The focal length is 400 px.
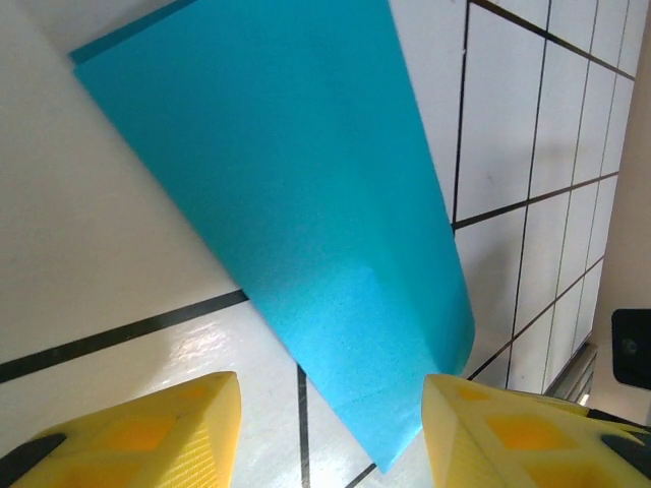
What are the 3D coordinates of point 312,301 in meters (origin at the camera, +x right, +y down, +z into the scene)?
(-0.004, 0.018, 0.133)

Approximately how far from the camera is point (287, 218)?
0.12 metres

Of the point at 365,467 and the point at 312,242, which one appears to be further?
the point at 365,467

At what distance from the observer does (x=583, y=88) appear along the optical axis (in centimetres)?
30.8

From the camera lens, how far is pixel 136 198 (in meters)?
0.09

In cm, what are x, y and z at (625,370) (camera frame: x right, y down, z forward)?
(16.1, 6.6, 21.2)

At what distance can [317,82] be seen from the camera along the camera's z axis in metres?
0.12

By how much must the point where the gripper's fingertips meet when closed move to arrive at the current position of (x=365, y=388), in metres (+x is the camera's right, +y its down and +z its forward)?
(0.016, 0.024, 0.070)

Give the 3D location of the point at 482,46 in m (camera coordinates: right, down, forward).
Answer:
(0.074, -0.093, 0.185)

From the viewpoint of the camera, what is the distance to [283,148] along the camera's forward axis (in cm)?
11.4

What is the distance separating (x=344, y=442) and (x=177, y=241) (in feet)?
0.37

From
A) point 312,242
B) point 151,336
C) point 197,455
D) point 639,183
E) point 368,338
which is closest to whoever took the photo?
point 197,455

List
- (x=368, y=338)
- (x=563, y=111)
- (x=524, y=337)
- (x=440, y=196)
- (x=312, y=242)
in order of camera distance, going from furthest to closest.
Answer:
(x=524, y=337) → (x=563, y=111) → (x=440, y=196) → (x=368, y=338) → (x=312, y=242)

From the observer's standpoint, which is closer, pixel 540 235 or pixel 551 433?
pixel 551 433

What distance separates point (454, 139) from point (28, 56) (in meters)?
0.16

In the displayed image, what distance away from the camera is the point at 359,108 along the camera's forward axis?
13.3 cm

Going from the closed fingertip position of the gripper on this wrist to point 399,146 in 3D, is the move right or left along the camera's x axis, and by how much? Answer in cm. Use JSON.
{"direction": "right", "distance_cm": 2.7}

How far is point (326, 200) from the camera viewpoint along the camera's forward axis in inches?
5.09

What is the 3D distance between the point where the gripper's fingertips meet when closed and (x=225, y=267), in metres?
0.04

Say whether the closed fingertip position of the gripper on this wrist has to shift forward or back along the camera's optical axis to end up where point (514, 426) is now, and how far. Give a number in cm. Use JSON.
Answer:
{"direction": "back", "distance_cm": 2.2}

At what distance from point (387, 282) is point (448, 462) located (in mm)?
88

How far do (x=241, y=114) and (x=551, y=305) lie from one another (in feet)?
1.12

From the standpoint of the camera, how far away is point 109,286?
87 millimetres

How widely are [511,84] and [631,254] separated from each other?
0.43m

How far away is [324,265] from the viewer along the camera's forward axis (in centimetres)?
13.4

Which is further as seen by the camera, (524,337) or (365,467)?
(524,337)

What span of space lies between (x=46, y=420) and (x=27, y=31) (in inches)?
2.97
